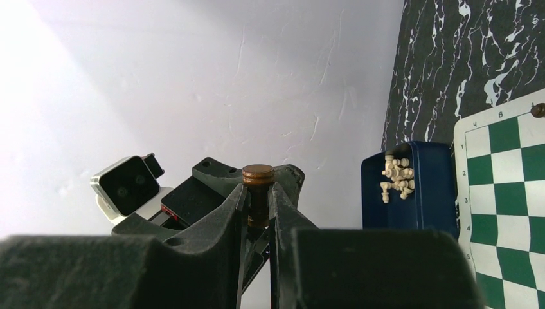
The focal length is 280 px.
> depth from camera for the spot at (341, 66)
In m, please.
Approx. 0.623 metres.
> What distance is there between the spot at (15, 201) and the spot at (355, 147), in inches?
Approx. 30.8 inches.
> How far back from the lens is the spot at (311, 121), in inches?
Approx. 25.3 inches.
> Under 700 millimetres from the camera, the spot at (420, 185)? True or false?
True.
